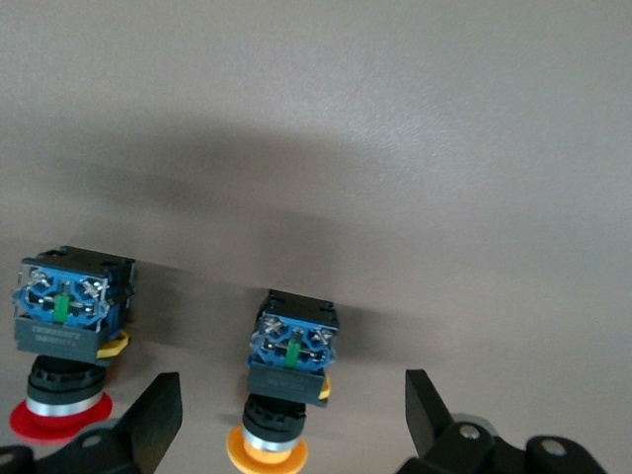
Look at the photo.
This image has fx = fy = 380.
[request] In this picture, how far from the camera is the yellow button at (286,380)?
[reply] About 16.9 cm
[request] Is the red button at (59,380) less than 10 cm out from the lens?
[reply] Nope
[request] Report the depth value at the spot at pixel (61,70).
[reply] About 15.9 cm
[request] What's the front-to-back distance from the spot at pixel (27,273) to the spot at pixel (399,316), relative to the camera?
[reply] About 3.7 cm
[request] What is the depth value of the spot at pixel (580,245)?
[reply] About 18.8 cm
